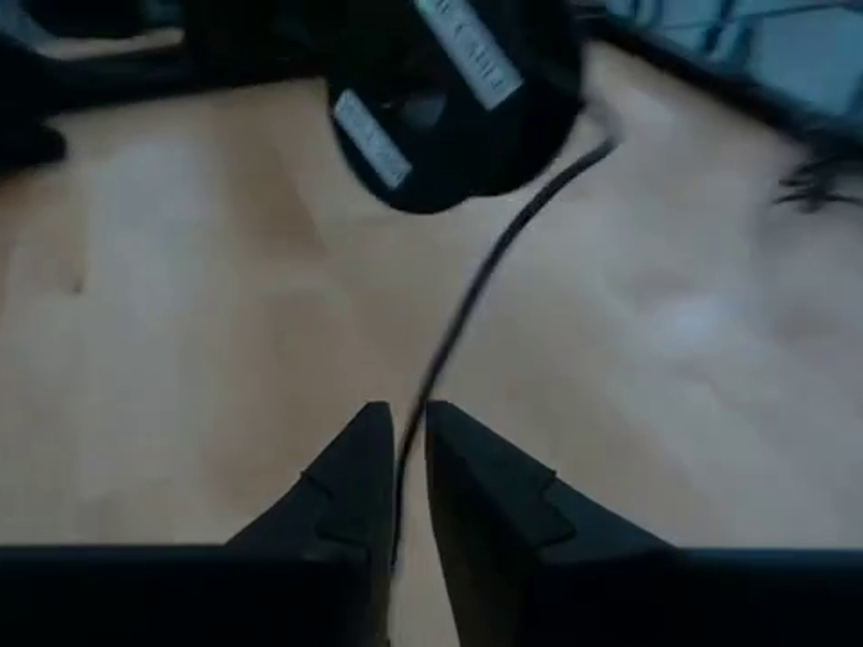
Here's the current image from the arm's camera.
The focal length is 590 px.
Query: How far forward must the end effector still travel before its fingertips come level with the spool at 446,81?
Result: Around 0.061 m.
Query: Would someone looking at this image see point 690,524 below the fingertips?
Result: Yes.
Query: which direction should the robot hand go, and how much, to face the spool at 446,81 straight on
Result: Right: 0.012 m; up: 0.062 m.
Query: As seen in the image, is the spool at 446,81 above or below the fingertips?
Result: Above.
